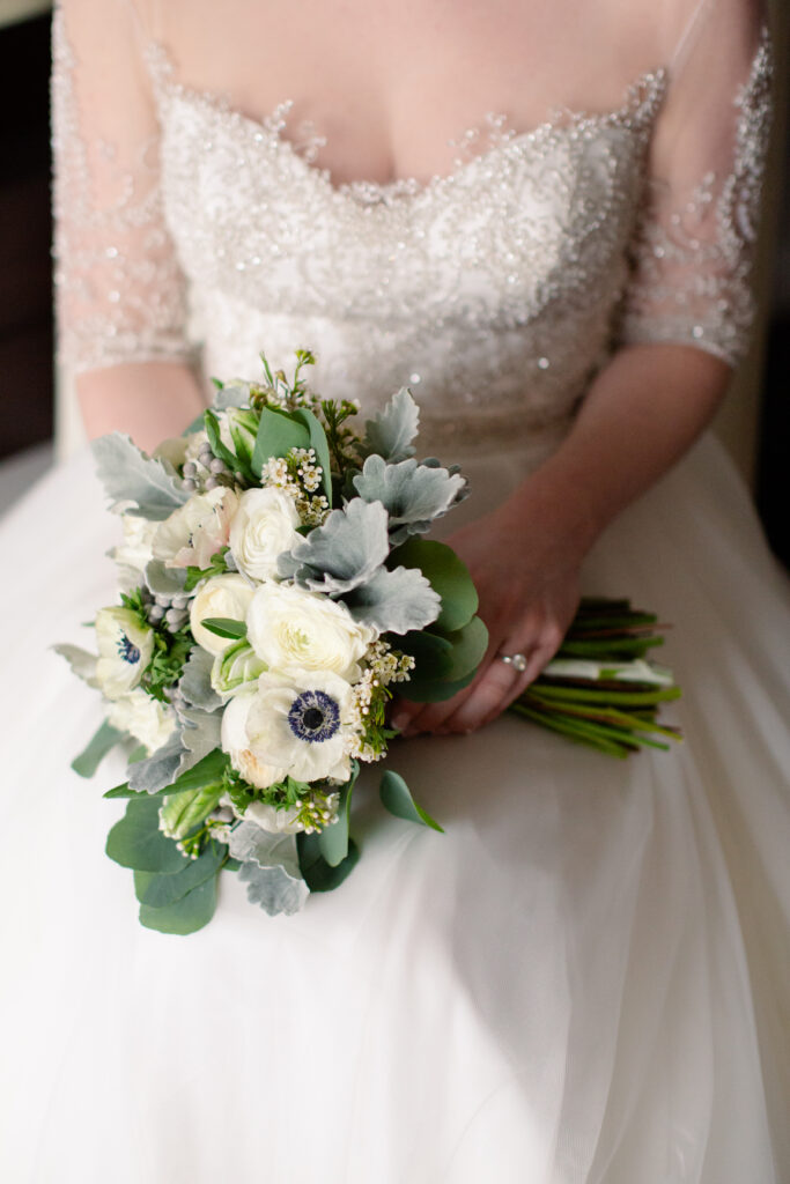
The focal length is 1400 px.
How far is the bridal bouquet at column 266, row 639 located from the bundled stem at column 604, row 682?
Approximately 26.8cm.
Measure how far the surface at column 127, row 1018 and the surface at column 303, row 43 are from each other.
Somewhere around 61.2cm.
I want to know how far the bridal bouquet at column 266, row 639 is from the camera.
Estimated at 64.6cm.
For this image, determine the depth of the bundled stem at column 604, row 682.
That's 83.7cm.
